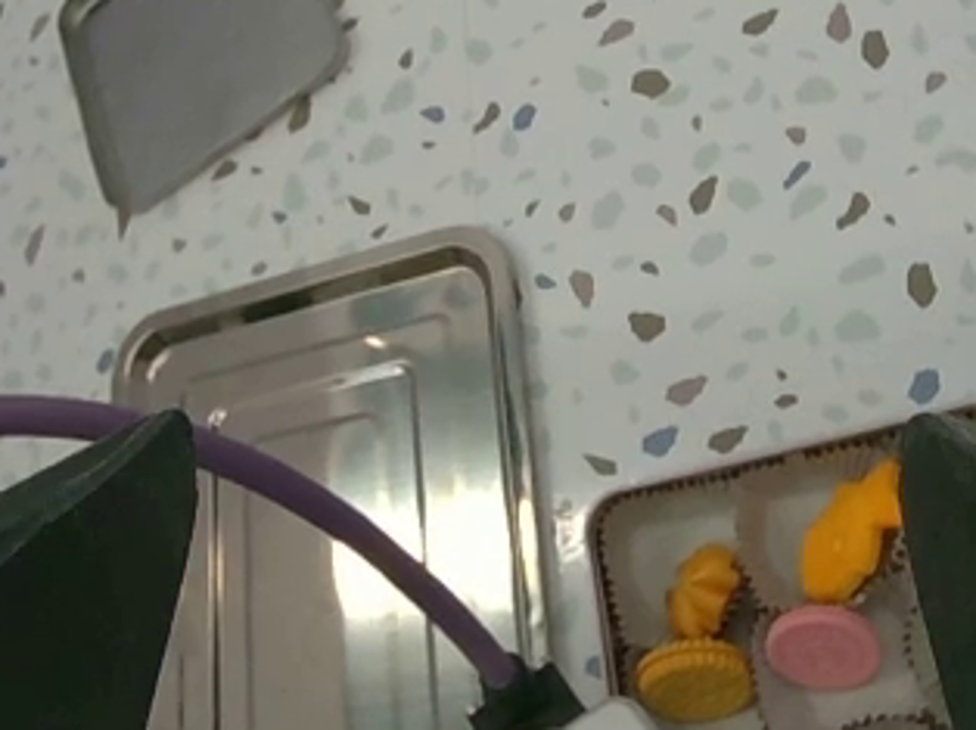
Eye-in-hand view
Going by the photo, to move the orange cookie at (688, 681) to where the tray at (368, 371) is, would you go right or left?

left

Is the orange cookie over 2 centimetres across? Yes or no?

yes

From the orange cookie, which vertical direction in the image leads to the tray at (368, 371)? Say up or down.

up

